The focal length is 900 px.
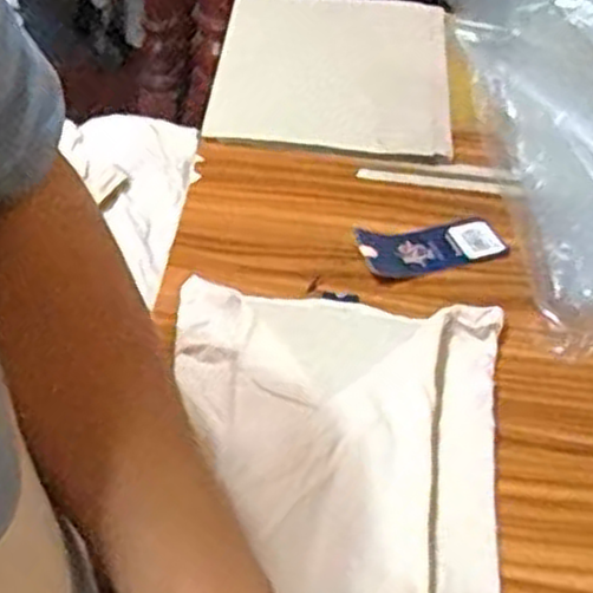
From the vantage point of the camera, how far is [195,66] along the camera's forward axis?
75.18 inches

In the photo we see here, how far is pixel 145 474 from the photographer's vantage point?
358 millimetres

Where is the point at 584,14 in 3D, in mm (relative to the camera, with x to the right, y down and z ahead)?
(265, -263, 855)

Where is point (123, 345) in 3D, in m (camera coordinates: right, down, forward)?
(-0.073, 0.020, 0.379)

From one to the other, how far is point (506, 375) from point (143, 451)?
0.34 metres

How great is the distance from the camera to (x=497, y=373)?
0.63 metres

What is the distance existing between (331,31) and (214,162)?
226 millimetres

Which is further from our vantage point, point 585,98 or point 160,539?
point 585,98

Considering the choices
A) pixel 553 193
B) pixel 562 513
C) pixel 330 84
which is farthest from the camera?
pixel 330 84

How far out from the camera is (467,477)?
57.0 centimetres

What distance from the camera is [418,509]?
0.51 m

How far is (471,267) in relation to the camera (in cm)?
70.4

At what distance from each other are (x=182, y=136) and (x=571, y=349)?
683 mm

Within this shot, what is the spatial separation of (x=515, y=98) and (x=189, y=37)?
1.30m

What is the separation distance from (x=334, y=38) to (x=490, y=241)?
0.964 ft

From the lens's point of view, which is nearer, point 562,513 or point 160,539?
point 160,539

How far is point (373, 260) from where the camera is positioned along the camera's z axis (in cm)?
68.4

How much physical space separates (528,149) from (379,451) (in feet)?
0.96

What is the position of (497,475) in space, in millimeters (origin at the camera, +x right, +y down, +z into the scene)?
(120, 107, 573)

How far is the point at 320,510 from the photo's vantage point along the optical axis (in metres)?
0.53

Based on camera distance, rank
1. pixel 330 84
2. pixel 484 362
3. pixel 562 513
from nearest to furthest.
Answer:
1. pixel 562 513
2. pixel 484 362
3. pixel 330 84

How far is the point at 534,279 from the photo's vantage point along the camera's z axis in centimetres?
68.1

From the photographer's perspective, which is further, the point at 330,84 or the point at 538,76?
the point at 330,84
